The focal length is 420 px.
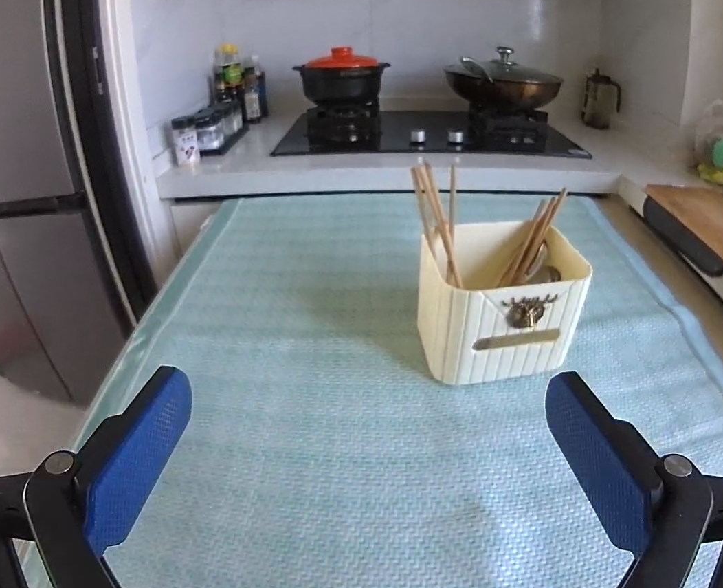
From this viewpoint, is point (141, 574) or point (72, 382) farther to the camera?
point (72, 382)

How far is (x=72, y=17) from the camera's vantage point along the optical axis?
547 millimetres

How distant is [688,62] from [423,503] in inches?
43.10

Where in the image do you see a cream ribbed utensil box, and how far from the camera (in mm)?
[501, 320], 387 mm

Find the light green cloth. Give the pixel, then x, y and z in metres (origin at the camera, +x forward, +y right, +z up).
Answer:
[343,451], at (0.381, -0.017, -0.148)

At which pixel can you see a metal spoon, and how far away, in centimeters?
(542, 272), 46.2 centimeters

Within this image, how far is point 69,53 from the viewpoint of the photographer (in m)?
0.592

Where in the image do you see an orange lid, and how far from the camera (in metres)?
(341, 60), 0.930 metres

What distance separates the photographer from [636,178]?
75.6 cm

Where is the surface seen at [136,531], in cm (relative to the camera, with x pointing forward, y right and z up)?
(29.6, -19.8, -21.7)

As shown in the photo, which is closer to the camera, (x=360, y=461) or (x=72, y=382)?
(x=360, y=461)

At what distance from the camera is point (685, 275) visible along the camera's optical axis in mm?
574

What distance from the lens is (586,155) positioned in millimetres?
863

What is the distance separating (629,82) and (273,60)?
1.121m

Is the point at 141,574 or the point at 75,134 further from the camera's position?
the point at 75,134

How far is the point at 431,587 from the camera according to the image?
0.267 metres

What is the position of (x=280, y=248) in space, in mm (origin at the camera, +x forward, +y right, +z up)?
(685, -133, 73)

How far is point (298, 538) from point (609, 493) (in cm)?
30.1

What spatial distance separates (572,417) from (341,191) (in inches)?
31.08

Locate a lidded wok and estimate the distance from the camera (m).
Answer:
(504, 83), 0.852 m

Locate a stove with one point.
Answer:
(429, 135)

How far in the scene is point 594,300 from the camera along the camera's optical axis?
0.539 meters

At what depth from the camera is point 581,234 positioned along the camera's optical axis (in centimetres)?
69.5
